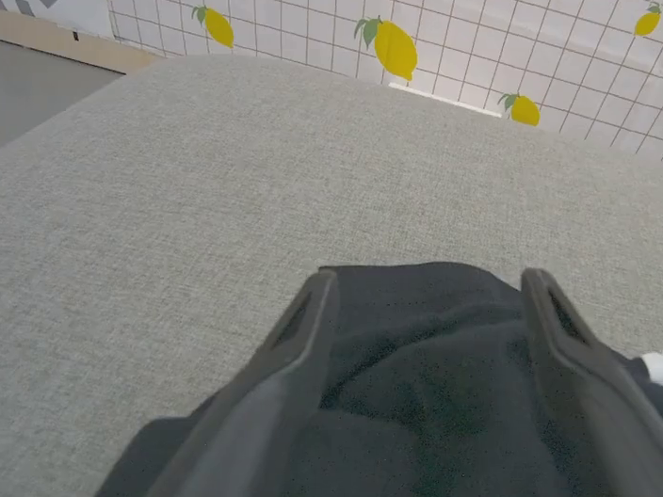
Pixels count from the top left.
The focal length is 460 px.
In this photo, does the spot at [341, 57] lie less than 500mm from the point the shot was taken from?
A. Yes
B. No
B

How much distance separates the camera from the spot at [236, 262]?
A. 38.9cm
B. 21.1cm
B

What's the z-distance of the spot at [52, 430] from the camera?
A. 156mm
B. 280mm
A

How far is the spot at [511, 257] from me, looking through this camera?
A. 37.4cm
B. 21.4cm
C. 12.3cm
B

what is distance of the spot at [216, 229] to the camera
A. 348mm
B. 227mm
B

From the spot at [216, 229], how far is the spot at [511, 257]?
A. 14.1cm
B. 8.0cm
A

